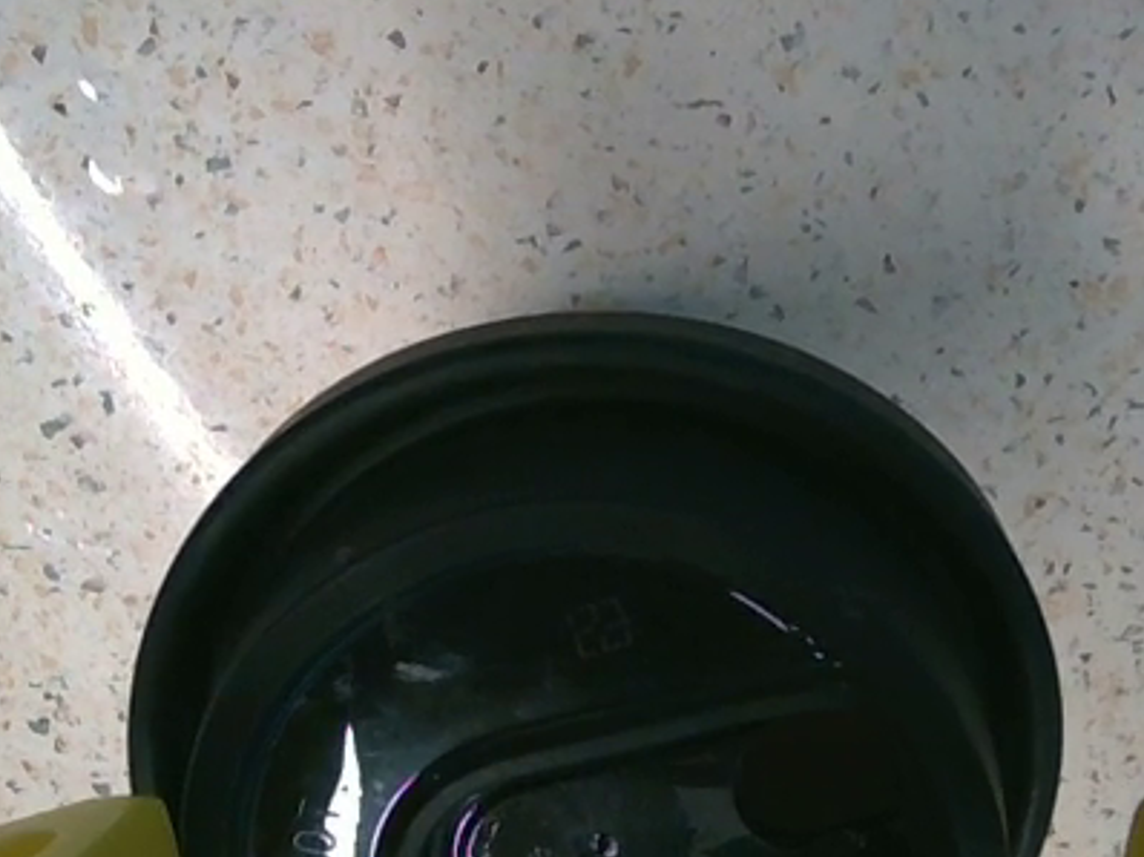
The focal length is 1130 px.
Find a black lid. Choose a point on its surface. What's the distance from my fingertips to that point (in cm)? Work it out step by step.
Where the fingertips would meet: pixel (647, 849), depth ≈ 9.3 cm
Black lid: pixel (599, 729), depth ≈ 9.2 cm
Ahead = object depth - fingertip depth = 9.2 - 9.3 = -0.1 cm
Right of the fingertips ≈ -0.4 cm
Down from the fingertips ≈ -1.0 cm
Distance = sqrt(ahead^2 + right^2 + down^2) = sqrt((-0.1)^2 + (-0.4)^2 + (-1.0)^2) = 1.1 cm
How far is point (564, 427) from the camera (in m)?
0.09
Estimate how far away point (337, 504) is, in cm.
9.4
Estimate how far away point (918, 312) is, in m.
0.19
